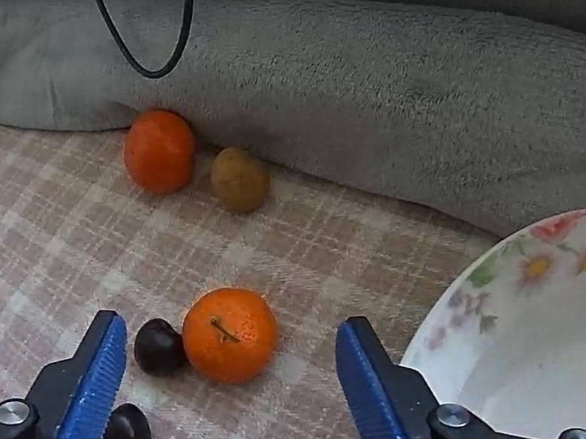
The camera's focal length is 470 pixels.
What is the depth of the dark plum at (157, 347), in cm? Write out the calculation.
True size ≈ 2.4 cm
Edge pixels: (150, 319), (165, 375)
Apparent size = sqrt((165 - 150)^2 + (375 - 319)^2) = 58 px
Distance = focal length * true size / apparent size = 470 * 2.4 / 58 = 19.4 cm
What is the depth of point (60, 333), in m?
0.216
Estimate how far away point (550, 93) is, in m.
0.137
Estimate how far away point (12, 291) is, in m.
0.242
